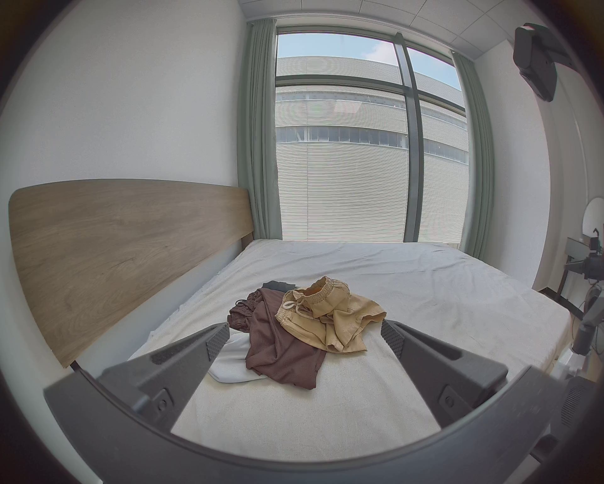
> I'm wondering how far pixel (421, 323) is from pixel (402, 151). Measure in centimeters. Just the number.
167.2
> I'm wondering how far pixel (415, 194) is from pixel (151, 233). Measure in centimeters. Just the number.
197.9
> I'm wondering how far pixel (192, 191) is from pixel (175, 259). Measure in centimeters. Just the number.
33.5
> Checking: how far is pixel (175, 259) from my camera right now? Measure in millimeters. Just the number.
555
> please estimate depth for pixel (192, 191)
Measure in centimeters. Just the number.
67.5
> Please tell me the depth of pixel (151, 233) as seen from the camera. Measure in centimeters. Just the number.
44.2
